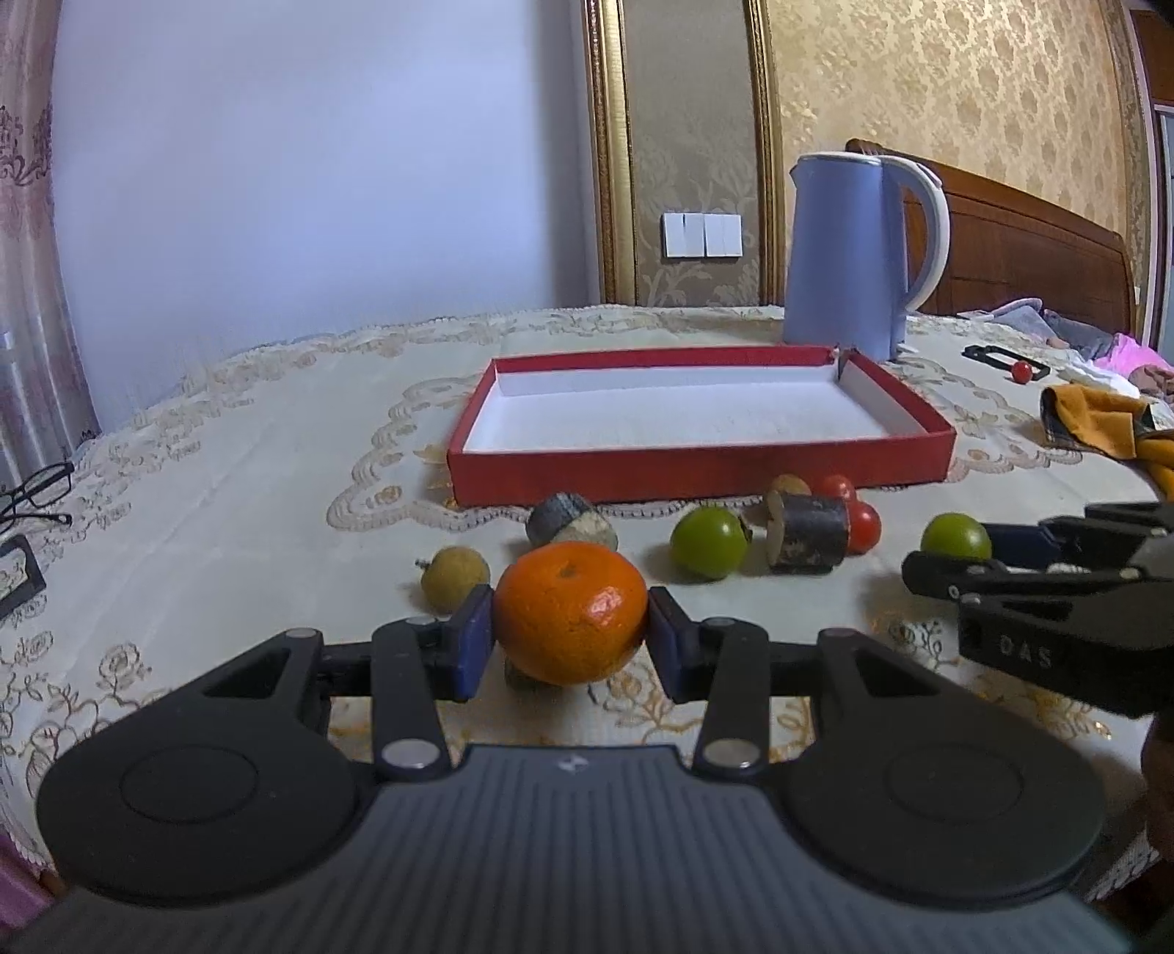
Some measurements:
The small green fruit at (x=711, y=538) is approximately 3.4 cm in width.
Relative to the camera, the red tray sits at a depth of 39.4 cm.
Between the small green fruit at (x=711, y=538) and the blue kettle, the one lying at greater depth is the blue kettle.
